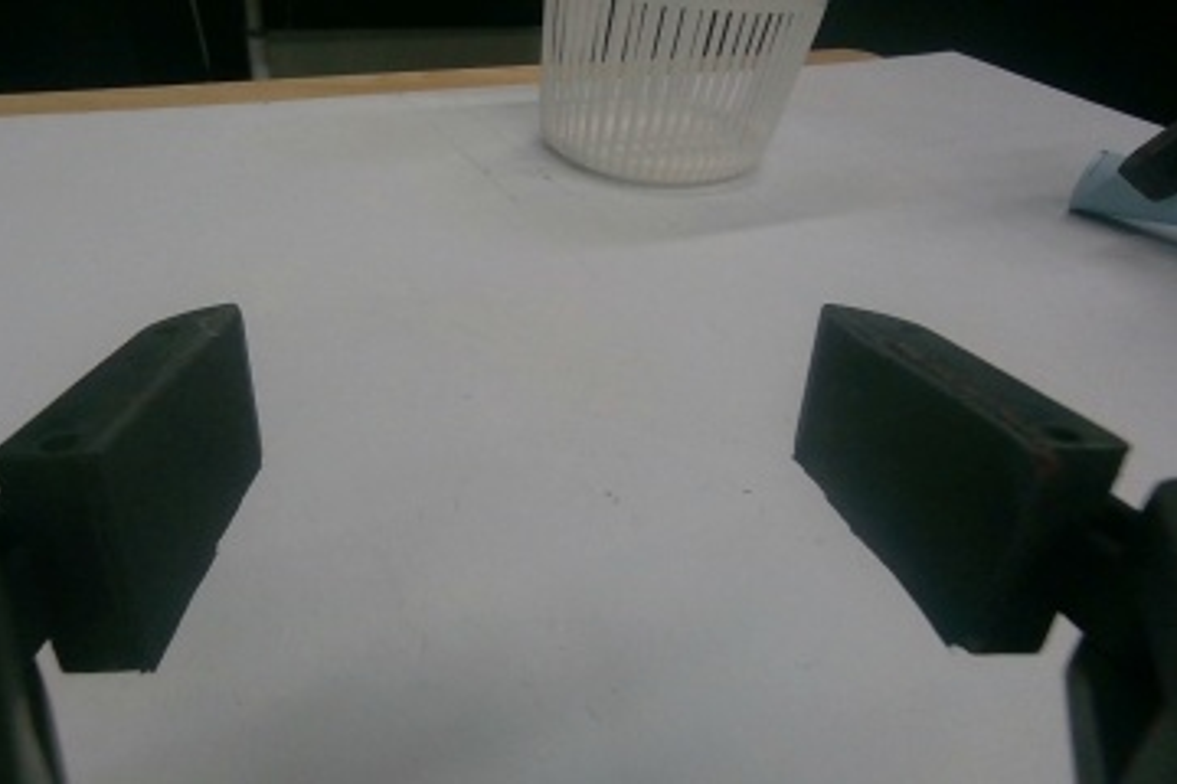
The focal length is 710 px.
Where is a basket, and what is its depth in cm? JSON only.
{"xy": [668, 73], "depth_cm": 31.3}
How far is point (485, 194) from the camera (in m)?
0.331
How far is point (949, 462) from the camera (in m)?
0.077
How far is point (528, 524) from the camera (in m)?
0.182
